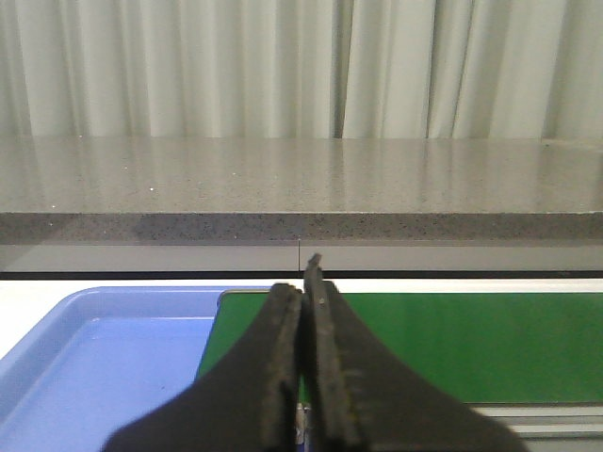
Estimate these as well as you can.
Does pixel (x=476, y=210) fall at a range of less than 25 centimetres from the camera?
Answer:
no
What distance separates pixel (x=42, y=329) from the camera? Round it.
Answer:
~44 centimetres
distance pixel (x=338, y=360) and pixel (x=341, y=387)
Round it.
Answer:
~1 centimetre
